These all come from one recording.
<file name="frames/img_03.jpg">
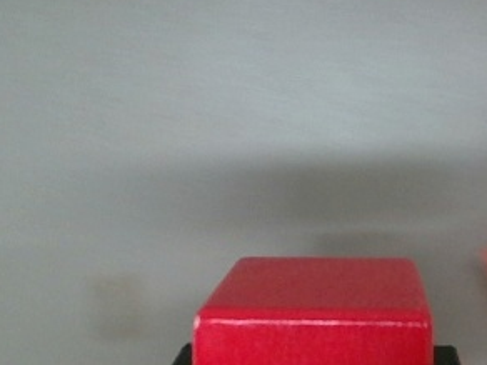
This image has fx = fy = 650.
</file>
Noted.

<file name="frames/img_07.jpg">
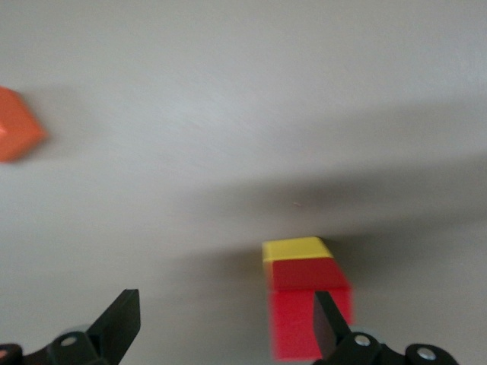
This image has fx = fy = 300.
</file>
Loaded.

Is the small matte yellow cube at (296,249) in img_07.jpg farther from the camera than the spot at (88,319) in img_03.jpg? No.
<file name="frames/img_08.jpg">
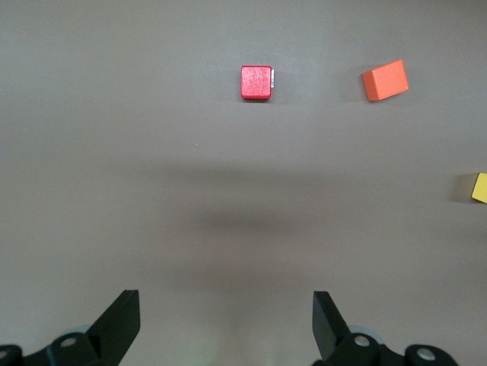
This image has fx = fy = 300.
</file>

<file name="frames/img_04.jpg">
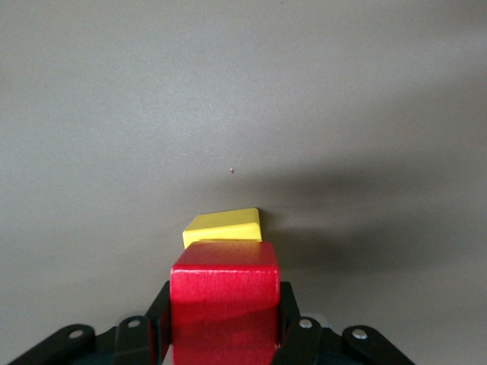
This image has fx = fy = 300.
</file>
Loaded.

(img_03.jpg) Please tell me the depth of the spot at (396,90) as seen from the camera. About 28.0 cm.
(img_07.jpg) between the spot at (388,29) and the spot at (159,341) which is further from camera The spot at (159,341).
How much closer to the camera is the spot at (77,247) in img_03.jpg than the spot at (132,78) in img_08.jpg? 21.9 cm.
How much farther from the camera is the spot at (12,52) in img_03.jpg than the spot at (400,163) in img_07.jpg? 4.3 cm.
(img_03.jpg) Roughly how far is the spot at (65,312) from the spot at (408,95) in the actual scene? About 18.1 cm.
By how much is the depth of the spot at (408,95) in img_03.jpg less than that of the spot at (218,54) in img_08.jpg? 23.4 cm.
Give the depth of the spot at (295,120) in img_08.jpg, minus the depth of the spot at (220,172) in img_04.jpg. 30.6 cm.
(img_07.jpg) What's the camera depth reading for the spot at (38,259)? About 28.4 cm.
